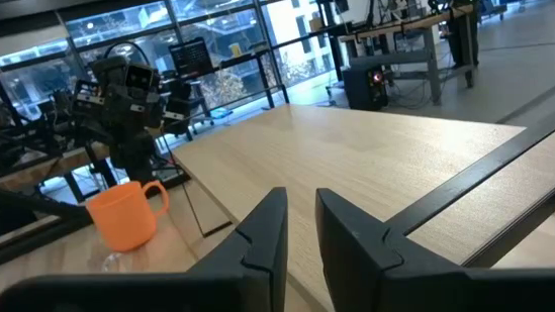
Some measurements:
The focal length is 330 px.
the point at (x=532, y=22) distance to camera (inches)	184.7
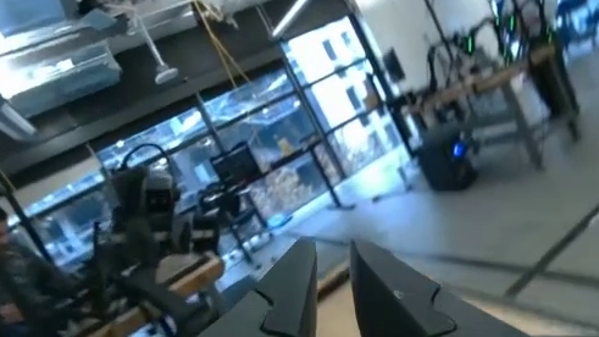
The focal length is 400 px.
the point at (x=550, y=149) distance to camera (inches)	138.6
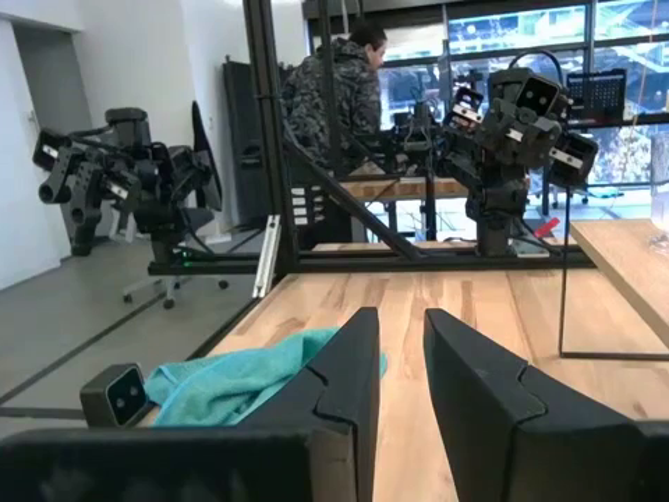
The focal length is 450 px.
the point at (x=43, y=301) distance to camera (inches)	142.1
